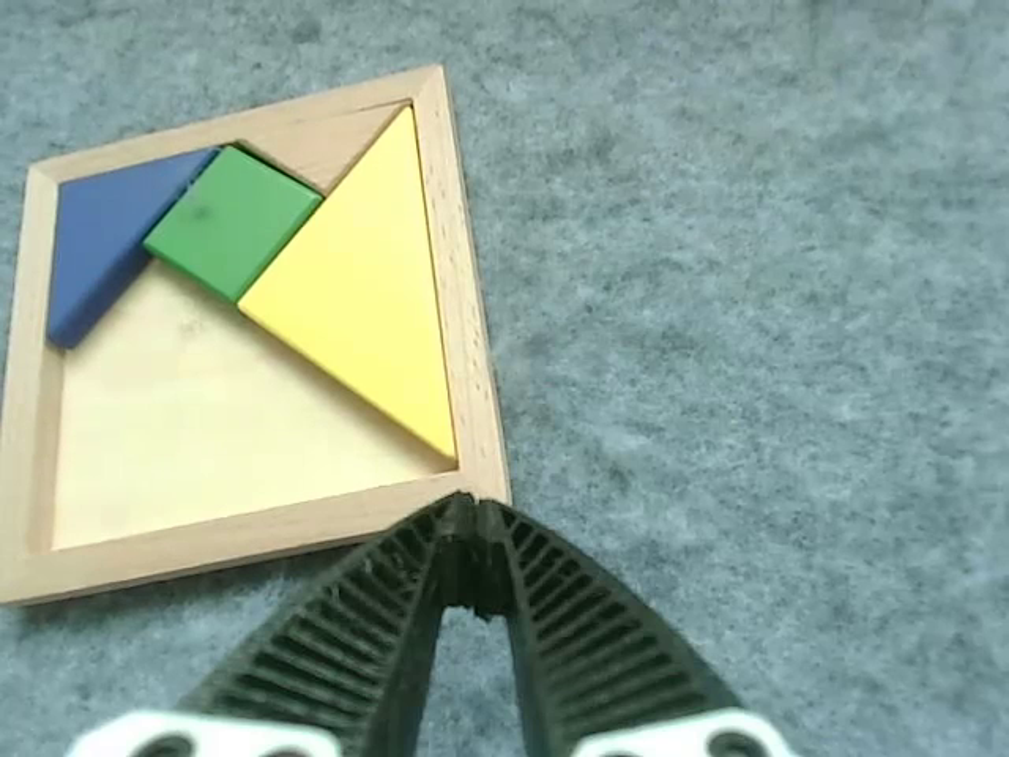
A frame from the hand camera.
Prompt: Tell me how wide the green square at (234, 221) is. I need it in mm.
Response: 34 millimeters

Prompt: depth of the square wooden tray at (475, 349)
I need it in mm.
Response: 159 millimeters

Prompt: What is the direct line distance between the yellow triangle at (371, 290) and the square wooden tray at (475, 349)? I need it in mm.
Response: 30 millimeters

